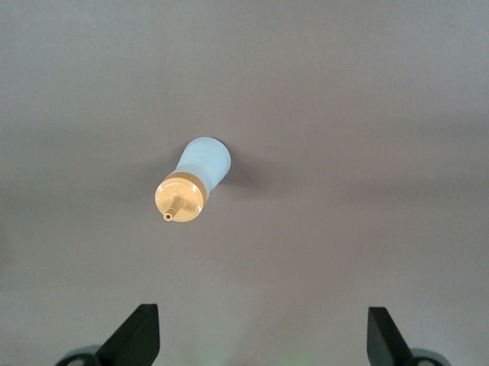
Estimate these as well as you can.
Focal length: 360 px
Describe the move, relative to the hand, that would put the fingertips at the bottle at (193, 183). Roughly is fine. Use a full sentence.
Answer: Seen from the gripper's frame, the fingertips reach the bottle at (193, 183) by moving 9 centimeters left, 3 centimeters up and 23 centimeters forward.
